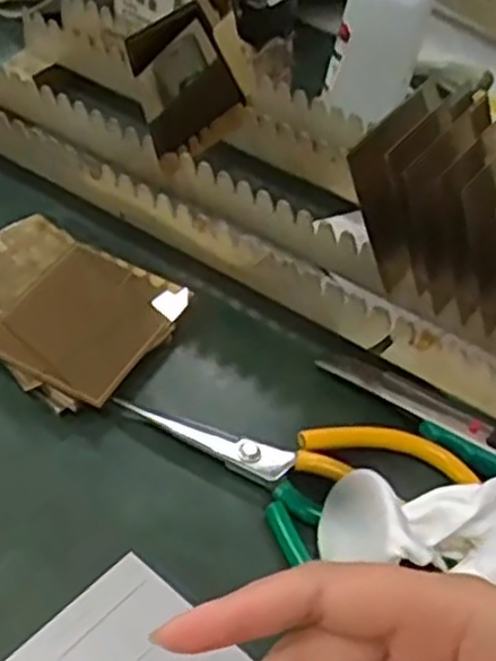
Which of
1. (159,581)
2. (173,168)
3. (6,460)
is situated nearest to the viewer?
(159,581)

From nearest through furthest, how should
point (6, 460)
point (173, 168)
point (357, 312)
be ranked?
point (6, 460) < point (357, 312) < point (173, 168)

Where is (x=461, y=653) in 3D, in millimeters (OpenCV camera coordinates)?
(57, 86, 213)

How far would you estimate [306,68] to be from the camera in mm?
696

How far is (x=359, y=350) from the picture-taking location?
441mm

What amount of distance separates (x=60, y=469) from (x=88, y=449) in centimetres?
1.7

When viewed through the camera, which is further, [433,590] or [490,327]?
[490,327]

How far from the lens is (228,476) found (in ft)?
1.27

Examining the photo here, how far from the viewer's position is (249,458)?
0.39 metres

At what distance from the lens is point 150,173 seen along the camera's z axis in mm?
510

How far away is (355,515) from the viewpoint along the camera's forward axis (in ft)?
1.13

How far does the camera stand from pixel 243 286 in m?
0.47

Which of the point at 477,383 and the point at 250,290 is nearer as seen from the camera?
the point at 477,383

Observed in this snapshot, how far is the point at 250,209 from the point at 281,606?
30.6 cm

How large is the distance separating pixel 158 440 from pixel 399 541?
133 millimetres

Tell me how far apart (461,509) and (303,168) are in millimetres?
265

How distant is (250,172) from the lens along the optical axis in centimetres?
56.0

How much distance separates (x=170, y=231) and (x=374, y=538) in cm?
22.2

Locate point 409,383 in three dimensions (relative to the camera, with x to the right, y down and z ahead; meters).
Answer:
(0.084, 0.029, 0.432)

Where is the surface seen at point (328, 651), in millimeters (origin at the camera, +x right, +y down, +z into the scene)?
(23, 91, 224)

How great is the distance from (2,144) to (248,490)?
0.902 ft

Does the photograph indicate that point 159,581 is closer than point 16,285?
Yes

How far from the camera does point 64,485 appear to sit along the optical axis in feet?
1.22
